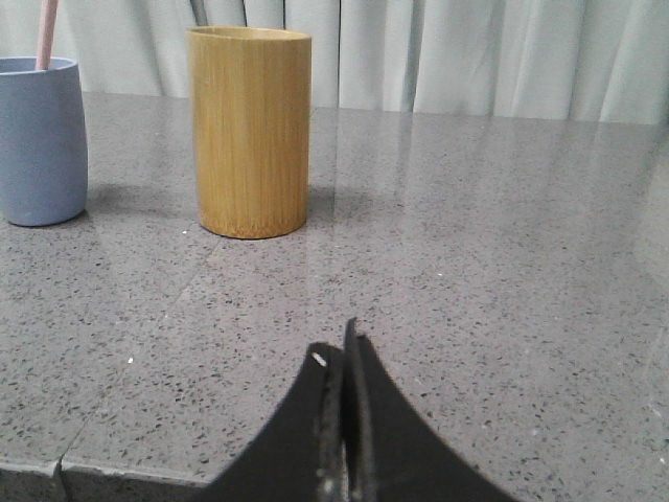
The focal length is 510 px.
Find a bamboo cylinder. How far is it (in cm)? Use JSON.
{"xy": [249, 72], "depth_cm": 30.8}
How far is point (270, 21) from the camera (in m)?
0.720
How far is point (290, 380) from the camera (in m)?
0.232
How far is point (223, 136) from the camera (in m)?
0.327
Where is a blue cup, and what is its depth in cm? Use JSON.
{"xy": [43, 128], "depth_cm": 33.3}
